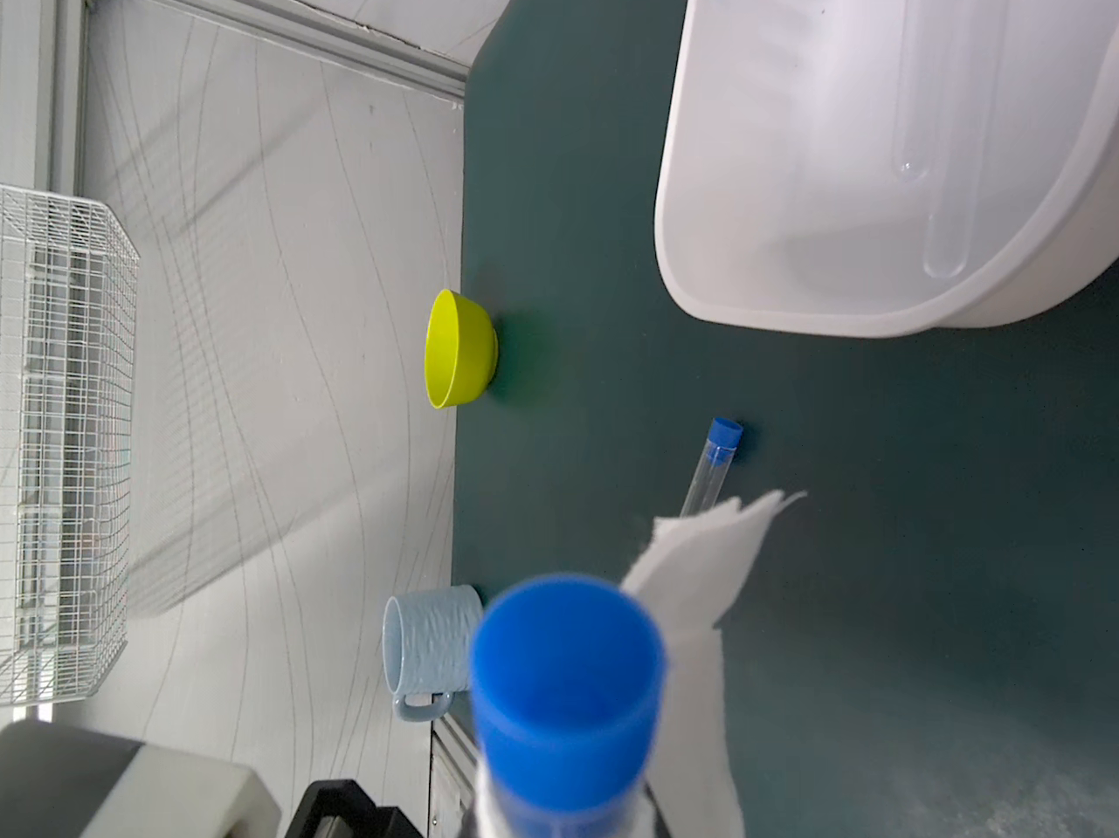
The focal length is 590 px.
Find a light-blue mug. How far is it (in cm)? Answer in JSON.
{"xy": [427, 651], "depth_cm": 55.2}
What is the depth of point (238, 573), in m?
0.63
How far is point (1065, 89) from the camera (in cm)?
18.6
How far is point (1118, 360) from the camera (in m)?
0.17
